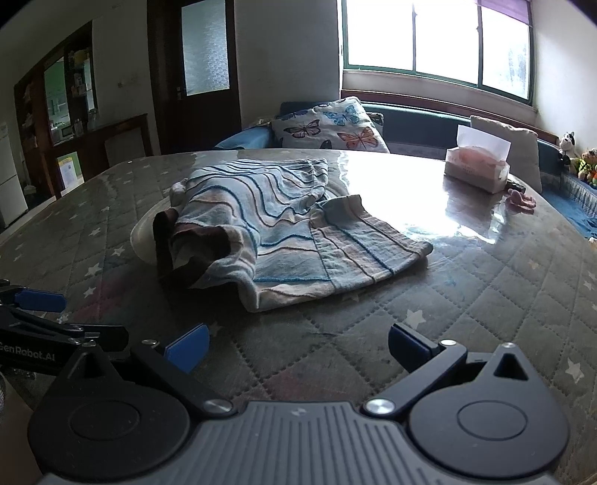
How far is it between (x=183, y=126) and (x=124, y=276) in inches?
100.18

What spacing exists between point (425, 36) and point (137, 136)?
3.014 metres

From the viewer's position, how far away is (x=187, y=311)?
22.0 centimetres

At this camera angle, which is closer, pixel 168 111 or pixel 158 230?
pixel 158 230

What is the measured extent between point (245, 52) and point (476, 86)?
7.536 ft

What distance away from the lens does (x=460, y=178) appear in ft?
1.617

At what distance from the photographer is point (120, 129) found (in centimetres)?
191.0

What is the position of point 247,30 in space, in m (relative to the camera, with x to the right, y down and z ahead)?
(-0.424, -1.708, 1.501)

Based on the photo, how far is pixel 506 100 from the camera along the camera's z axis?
191.8 centimetres

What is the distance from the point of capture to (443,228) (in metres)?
0.330

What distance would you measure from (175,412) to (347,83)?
277.8 centimetres

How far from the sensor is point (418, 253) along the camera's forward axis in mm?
265

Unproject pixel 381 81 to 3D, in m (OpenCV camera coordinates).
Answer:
(0.728, -1.682, 2.140)

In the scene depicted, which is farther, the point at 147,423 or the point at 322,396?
the point at 322,396

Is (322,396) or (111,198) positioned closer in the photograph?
(322,396)

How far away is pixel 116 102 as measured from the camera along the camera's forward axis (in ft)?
6.232

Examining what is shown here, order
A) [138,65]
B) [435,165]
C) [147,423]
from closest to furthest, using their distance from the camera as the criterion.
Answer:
1. [147,423]
2. [435,165]
3. [138,65]

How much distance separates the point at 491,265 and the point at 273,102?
6.604ft

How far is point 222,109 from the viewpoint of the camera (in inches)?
80.95

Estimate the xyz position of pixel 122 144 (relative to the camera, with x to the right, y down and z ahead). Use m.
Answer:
(-1.788, -1.130, 2.119)

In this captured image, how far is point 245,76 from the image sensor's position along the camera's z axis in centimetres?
173.7

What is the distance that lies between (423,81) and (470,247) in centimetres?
261.1

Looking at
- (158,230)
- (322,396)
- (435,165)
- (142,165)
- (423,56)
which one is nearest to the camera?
(322,396)
